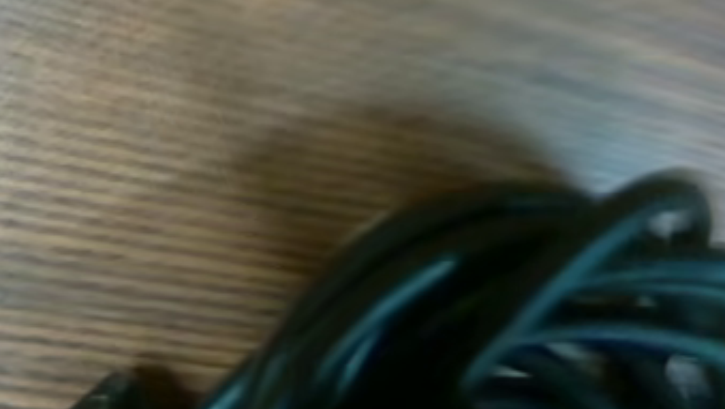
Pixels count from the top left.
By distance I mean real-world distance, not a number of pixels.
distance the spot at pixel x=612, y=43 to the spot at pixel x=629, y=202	3.5 cm
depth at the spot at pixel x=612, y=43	12.2 cm
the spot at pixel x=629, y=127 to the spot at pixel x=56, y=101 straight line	9.5 cm
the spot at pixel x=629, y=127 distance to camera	12.6 cm
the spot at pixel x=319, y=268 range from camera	10.7 cm
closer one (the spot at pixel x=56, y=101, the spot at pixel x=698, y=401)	the spot at pixel x=56, y=101
